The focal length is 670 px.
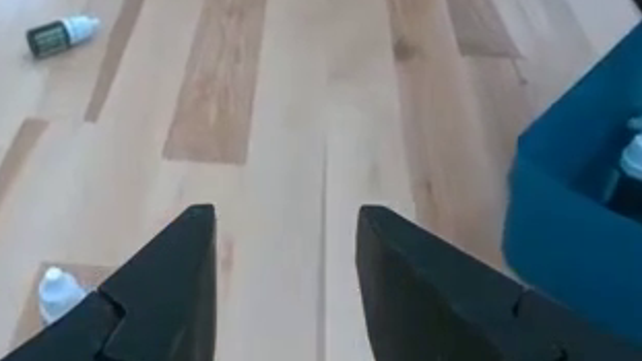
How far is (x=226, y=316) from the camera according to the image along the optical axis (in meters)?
0.300

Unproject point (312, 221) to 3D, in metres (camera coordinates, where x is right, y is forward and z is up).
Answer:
(-0.005, 0.342, -0.020)

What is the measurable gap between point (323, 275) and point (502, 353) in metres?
0.256

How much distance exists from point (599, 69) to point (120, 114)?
255mm

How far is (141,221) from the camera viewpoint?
0.331m

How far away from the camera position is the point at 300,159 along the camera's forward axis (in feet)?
1.220

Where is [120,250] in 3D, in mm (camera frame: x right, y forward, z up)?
(-96, 318, -34)

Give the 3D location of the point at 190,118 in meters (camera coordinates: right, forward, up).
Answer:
(-0.077, 0.388, 0.036)

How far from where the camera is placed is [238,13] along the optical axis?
1.546 feet

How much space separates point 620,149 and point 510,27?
13.0 centimetres

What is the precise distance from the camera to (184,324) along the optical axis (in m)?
0.071

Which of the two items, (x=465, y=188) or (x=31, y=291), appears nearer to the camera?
(x=31, y=291)

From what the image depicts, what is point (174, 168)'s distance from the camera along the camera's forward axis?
0.360 metres

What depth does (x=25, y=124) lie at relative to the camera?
37.3 centimetres

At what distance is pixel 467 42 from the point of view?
1.520 feet

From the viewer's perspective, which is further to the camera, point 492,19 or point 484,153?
point 492,19

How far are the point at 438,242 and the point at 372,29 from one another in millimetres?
391

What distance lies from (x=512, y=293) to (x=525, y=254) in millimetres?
254

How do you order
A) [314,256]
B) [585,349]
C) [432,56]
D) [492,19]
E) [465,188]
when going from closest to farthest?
[585,349] → [314,256] → [465,188] → [432,56] → [492,19]

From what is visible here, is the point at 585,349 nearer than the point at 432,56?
Yes

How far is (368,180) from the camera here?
1.201 ft

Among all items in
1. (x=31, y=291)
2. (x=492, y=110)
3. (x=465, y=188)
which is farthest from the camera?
(x=492, y=110)

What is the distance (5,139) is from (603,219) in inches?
11.91
